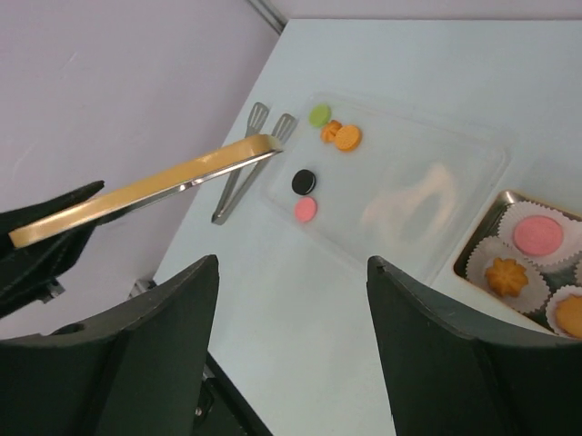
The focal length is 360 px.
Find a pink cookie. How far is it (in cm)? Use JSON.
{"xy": [538, 235], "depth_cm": 39.1}
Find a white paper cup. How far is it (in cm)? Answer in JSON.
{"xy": [534, 294], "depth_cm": 37.3}
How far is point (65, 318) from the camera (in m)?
0.820
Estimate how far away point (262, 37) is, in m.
0.860
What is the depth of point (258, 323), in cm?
61.4
